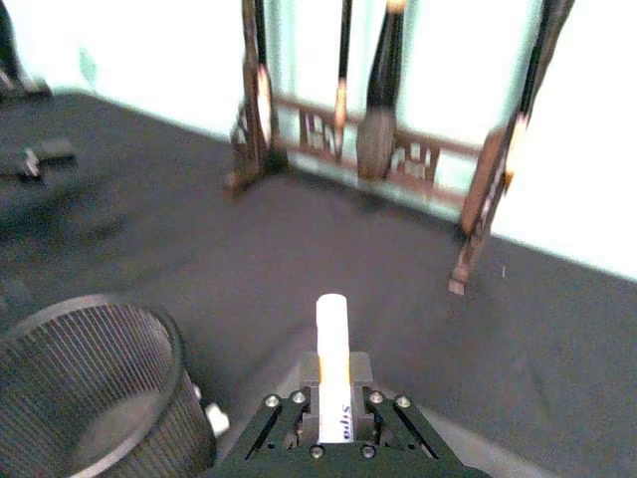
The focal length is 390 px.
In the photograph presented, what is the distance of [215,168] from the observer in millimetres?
487

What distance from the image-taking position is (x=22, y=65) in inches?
31.23

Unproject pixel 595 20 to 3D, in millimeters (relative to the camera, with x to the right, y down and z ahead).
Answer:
(192, -150, 267)

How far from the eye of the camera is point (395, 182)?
1.178 feet

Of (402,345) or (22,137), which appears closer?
(402,345)

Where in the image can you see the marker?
(333, 349)

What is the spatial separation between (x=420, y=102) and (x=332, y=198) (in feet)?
0.444

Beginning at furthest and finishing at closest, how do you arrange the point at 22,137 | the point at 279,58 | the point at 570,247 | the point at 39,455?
the point at 22,137 > the point at 279,58 > the point at 570,247 > the point at 39,455

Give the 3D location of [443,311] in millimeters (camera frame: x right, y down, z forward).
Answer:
(101, 57, 312)

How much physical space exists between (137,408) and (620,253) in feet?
1.293

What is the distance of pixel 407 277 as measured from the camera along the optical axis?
34.1cm

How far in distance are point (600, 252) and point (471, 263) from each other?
0.123 meters

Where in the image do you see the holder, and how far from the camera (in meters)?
[91, 399], 0.225 meters

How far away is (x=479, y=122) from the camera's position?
34.5cm

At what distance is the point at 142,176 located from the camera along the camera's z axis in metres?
0.470

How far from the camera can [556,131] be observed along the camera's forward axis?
0.314m

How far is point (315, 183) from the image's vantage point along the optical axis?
1.508ft

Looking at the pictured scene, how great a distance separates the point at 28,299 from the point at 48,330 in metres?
0.173

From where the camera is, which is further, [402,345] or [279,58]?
[279,58]
